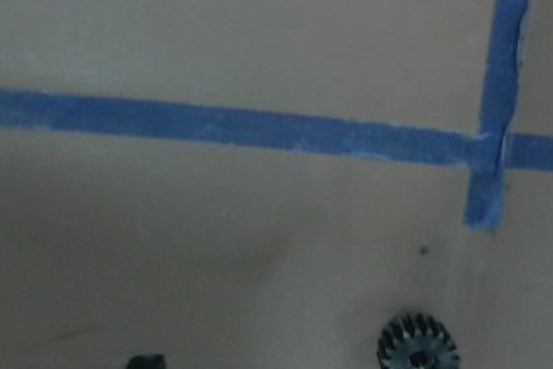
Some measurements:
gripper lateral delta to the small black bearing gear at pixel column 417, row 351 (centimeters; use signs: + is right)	1.7
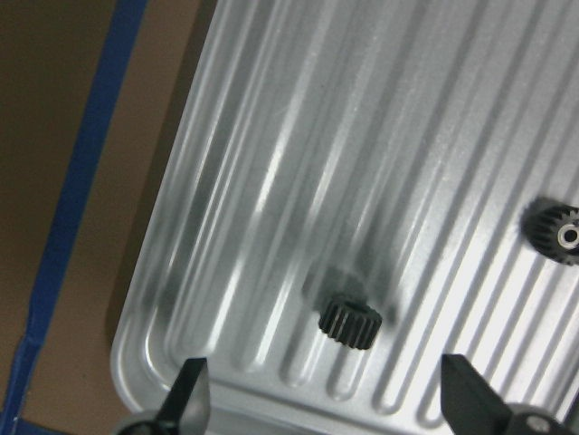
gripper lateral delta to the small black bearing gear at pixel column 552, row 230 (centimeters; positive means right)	8.3
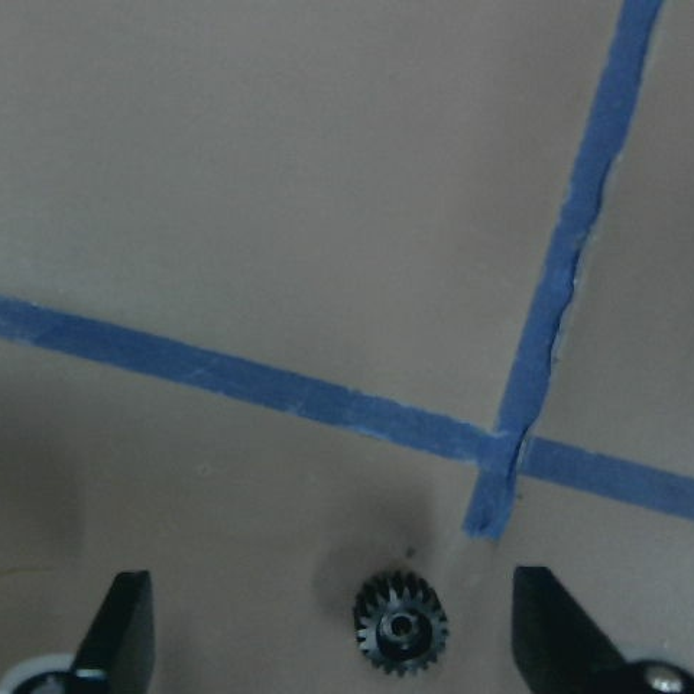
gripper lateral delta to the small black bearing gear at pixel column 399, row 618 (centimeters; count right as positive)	1.7
